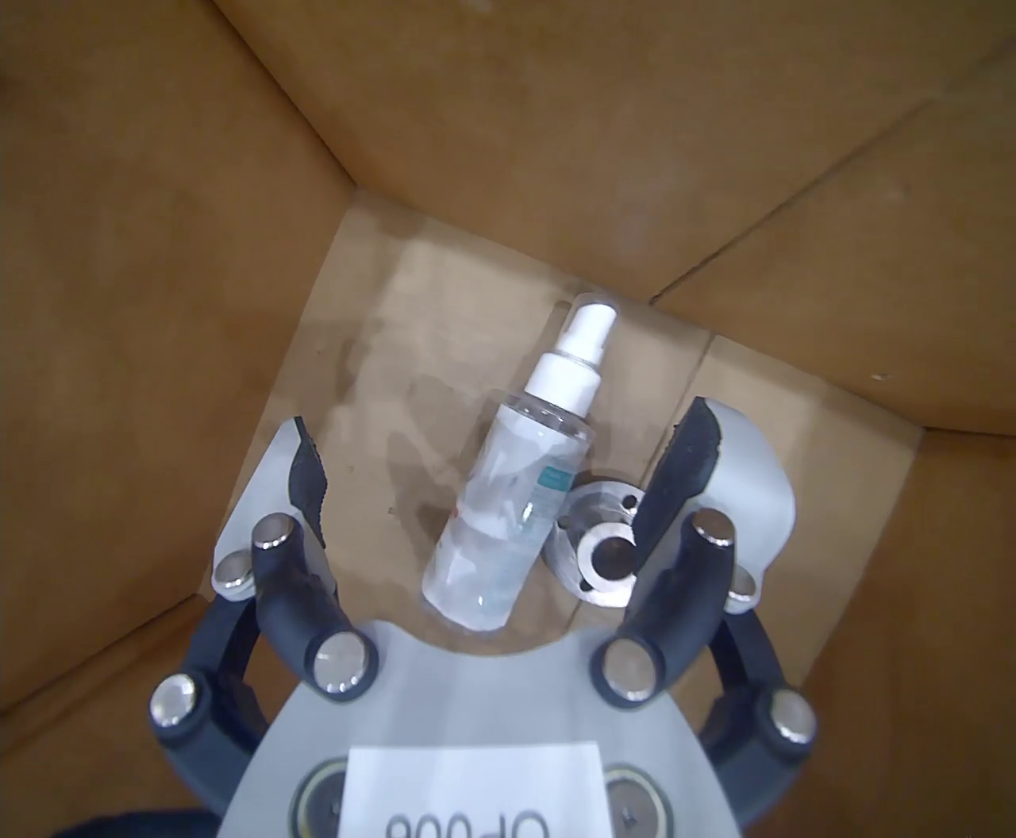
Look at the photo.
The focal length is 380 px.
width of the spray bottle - 4 cm
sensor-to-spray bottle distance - 14 cm
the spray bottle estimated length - 14 cm
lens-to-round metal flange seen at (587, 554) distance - 16 cm
